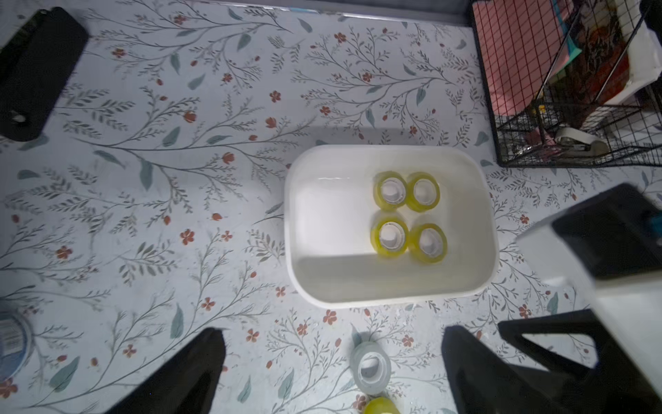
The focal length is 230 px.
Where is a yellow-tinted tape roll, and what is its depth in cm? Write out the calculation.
Pixel: (419, 206)
Edge pixels: (420, 211), (426, 173)
Span in pixels = √((426 − 420)² + (211 − 173)²) = 38 px
Real span ≈ 5.2 cm
Distance from the camera = focal length × real span ÷ span in pixels = 230 × 5.2 ÷ 38 = 31.5 cm
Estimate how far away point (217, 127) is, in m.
0.318
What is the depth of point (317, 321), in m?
0.288
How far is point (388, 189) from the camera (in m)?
0.324
